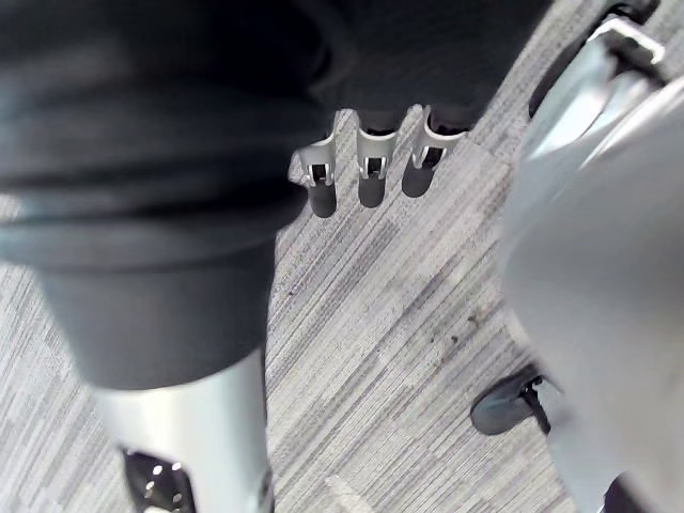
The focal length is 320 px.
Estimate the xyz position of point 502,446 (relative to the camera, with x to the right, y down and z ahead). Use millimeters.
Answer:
(336, 351, 639)

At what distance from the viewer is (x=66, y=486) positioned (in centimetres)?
89.3

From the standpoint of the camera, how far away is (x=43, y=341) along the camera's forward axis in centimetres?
77.8

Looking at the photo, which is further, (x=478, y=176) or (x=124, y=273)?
(x=478, y=176)

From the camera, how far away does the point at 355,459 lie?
69.3 cm

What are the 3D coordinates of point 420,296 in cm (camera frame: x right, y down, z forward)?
(16.0, 5.0, 59.4)

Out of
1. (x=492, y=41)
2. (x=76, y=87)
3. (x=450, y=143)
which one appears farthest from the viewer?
(x=450, y=143)

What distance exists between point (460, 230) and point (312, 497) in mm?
669

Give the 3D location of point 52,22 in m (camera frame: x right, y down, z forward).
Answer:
(-0.039, -0.034, 0.043)

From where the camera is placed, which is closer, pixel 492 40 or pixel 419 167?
pixel 492 40

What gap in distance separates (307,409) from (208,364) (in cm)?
67.9

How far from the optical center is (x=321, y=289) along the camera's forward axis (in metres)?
0.617

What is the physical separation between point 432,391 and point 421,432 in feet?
0.313

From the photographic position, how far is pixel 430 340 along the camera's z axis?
610 millimetres

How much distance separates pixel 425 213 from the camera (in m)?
0.559

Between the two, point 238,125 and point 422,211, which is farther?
point 422,211

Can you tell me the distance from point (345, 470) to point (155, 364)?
77.1 cm

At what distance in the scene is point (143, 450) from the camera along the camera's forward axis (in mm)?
68

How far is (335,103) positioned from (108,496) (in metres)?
1.210

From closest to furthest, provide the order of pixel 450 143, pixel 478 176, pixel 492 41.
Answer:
pixel 492 41 → pixel 450 143 → pixel 478 176

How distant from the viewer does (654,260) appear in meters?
0.166

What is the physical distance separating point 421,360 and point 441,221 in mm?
266

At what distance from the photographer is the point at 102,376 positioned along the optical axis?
0.065 m
